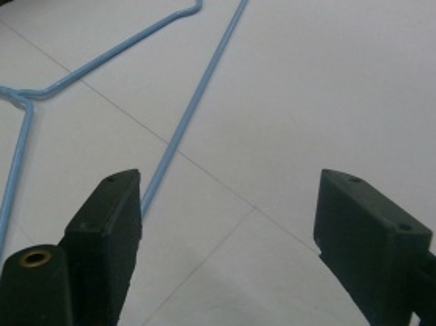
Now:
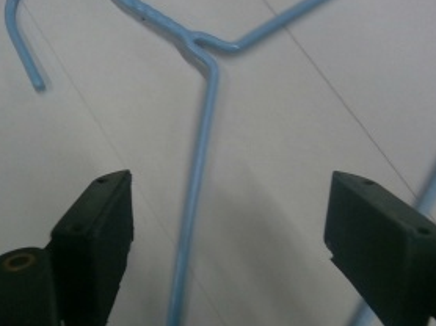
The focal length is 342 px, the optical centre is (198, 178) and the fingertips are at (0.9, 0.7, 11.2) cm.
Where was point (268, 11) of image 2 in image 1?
[66, 71]
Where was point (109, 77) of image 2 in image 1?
out of view
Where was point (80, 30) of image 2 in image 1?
out of view
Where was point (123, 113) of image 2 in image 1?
out of view
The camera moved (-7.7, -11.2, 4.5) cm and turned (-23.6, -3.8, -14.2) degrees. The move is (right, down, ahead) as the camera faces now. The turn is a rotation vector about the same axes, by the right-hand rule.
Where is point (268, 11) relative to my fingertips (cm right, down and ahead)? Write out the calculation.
Same point in image 1: (66, 71)
Lens distortion: small
With the camera's turn undone = (66, 71) rotated by (23.6, 3.8, 14.2) degrees = (116, -151)
Disparity in y = -151 - 11 = -162 px
Pixels from centre = -151 - 178 = -329 px
Depth = (focal length * move down - pixels from centre * move ahead) / disparity = (342 * (-11.2) - (-329) * 4.5) / (-162) = (-3830.4 - (-1480.5)) / (-162) = -2349.9 / (-162) = 14.5 cm
Right of the camera = (x - centre x) * depth / focal length = (268 - 198) * 14.5 / 342 = 3.0 cm
Down from the camera = (y - centre y) * depth / focal length = (11 - 178) * 14.5 / 342 = -7.1 cm
Offset = (right, down, depth) - fingertips = (3.0, -7.1, 14.5) - (0.9, 0.7, 11.2) = (2.1, -7.8, 3.3) cm
If I closed now, would that point be between the fingertips? no
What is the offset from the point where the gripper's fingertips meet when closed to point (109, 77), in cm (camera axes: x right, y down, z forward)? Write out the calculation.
Same point in image 1: out of view, so can't triangulate
Estimated depth ≈ 14.5 cm
Right of the camera = (x - centre x) * depth / focal length = (109 - 198) * 14.5 / 342 = -3.8 cm
Down from the camera = (y - centre y) * depth / focal length = (77 - 178) * 14.5 / 342 = -4.3 cm
Offset = (right, down, depth) - fingertips = (-3.8, -4.3, 14.5) - (0.9, 0.7, 11.2) = (-4.7, -5.0, 3.3) cm
If I closed now, would that point be between the fingertips? no
